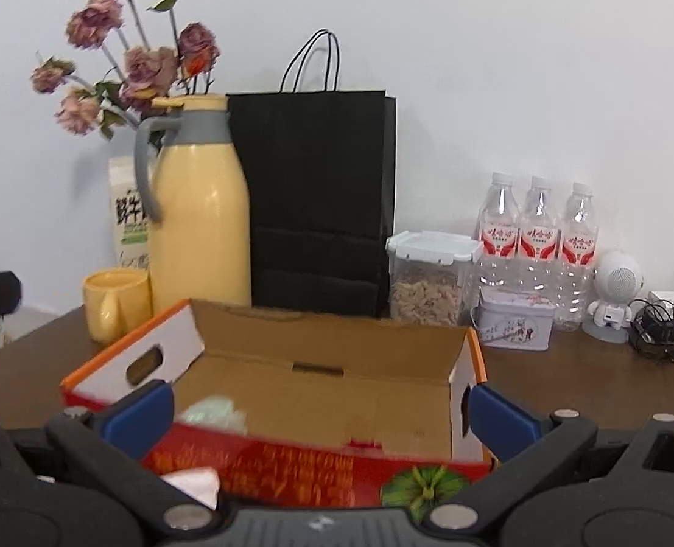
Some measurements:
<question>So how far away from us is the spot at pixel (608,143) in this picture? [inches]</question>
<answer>Approx. 23.4 inches.</answer>
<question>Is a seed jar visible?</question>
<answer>Yes.</answer>
